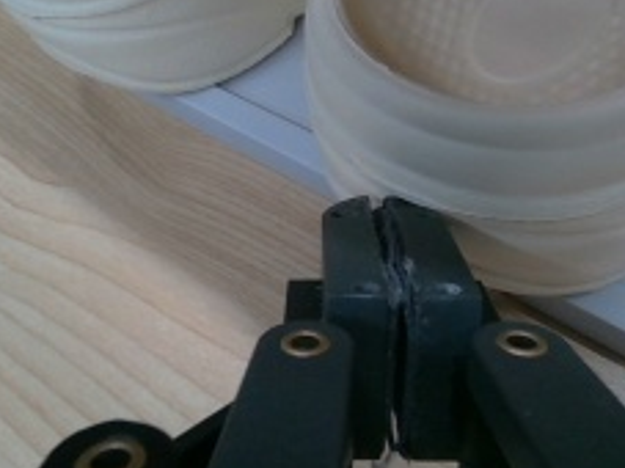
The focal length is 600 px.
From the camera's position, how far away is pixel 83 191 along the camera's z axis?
17.8 cm

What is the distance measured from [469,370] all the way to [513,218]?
1.23 inches

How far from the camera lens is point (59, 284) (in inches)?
6.51

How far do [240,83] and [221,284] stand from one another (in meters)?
0.058

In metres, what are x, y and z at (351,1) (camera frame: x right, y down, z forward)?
(0.007, -0.041, 0.103)

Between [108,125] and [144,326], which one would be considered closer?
[144,326]

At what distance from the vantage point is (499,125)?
0.272ft

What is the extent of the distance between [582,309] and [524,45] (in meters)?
0.055

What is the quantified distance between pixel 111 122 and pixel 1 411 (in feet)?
0.289

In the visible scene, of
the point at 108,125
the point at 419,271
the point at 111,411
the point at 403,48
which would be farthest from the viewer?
the point at 108,125

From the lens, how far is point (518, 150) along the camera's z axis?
0.277 ft

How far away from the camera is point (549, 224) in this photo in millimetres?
93

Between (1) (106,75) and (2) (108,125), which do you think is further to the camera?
(2) (108,125)

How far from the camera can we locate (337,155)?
0.093m

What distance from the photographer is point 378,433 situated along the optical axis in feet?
0.261

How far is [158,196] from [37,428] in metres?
0.066

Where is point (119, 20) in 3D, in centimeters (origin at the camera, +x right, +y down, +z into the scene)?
(-4.6, -5.1, 14.3)

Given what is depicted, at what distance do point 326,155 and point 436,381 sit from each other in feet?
0.133

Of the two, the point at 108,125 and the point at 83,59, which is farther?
the point at 108,125

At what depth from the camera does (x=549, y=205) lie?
0.090 metres

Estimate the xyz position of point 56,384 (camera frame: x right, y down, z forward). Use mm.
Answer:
(-64, 37, 152)

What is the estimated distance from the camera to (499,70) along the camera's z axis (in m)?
0.117

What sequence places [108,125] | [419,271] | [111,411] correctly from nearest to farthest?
[419,271] < [111,411] < [108,125]
